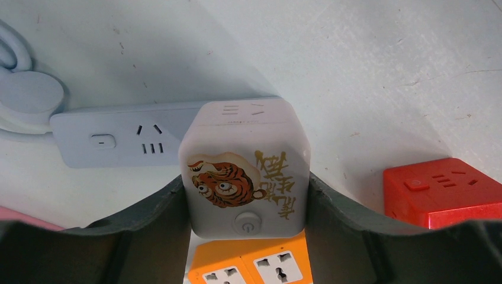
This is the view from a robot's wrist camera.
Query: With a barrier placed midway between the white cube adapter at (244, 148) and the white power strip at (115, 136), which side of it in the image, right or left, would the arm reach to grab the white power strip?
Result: left
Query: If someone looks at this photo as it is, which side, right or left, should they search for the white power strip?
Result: left
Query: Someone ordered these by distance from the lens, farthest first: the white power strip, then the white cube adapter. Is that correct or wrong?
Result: correct
